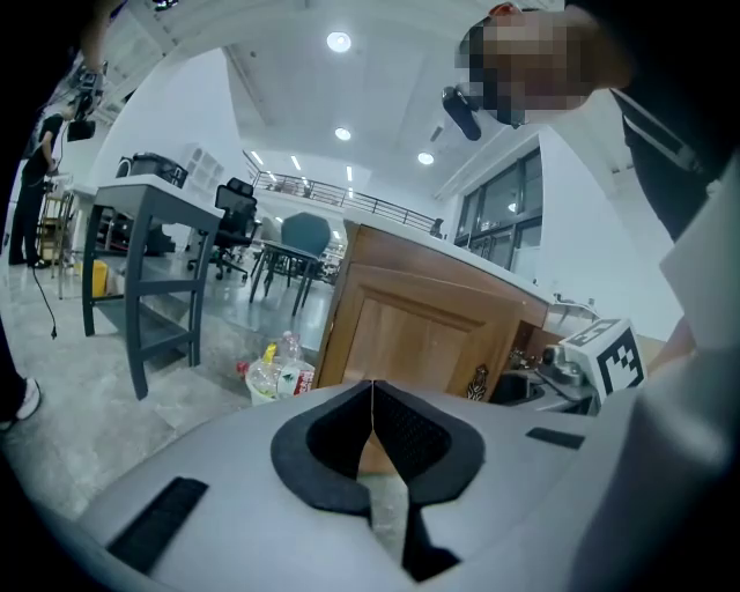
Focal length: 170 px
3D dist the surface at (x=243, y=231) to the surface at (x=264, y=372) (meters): 1.85
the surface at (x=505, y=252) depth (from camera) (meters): 3.17
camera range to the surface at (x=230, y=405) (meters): 0.55
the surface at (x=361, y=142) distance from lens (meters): 4.24
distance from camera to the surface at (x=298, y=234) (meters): 1.33
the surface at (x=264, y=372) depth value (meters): 0.49
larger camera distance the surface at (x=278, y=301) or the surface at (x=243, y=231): surface at (x=243, y=231)
